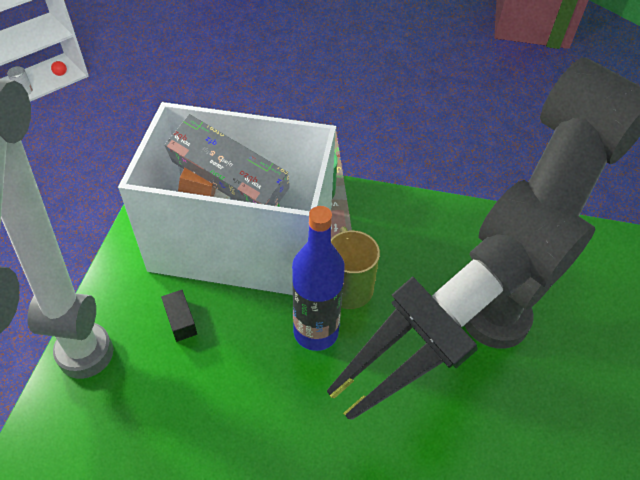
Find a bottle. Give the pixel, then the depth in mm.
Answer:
[317,285], 870 mm

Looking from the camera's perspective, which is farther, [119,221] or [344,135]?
[344,135]

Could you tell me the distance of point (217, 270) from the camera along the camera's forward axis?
1.06 metres

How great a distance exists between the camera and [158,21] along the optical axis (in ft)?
10.41

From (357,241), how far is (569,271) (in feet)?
1.32

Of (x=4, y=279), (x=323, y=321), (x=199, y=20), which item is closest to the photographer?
(x=4, y=279)

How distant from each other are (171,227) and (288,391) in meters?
0.32

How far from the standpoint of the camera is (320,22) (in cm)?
320.2

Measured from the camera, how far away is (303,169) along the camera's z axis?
111.0 centimetres

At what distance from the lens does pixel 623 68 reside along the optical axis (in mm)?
3019

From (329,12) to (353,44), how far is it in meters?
0.30

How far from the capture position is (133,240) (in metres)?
1.15

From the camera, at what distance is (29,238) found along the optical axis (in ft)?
2.51

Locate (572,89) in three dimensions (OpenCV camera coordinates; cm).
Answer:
(28.1, -16.7, 68.8)

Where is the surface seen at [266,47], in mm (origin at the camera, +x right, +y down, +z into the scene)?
(-264, -951, 3058)

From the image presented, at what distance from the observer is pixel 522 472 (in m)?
0.90

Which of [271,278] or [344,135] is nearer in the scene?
[271,278]

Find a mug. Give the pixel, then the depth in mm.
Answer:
(357, 259), 1093 mm

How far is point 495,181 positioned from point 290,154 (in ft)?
5.37
